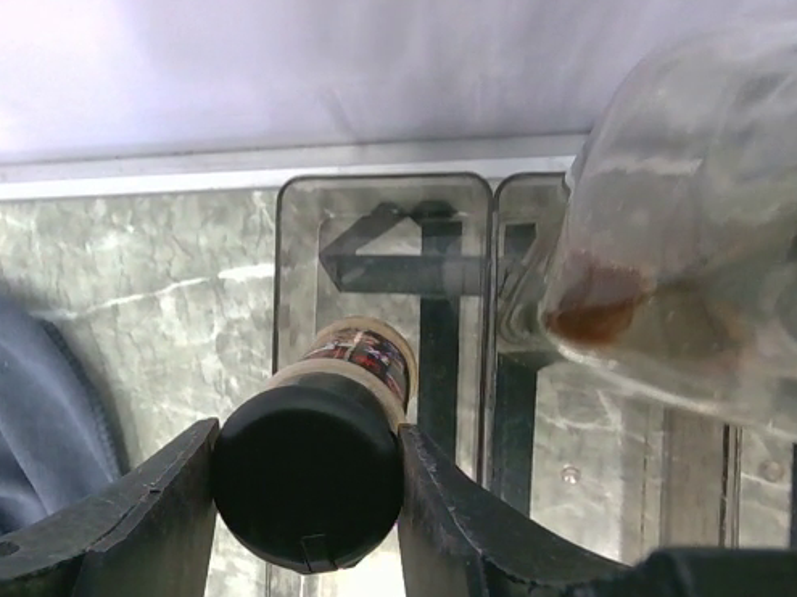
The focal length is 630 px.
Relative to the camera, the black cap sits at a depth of 5.0 inches.
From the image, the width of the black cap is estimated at 1.5 inches.
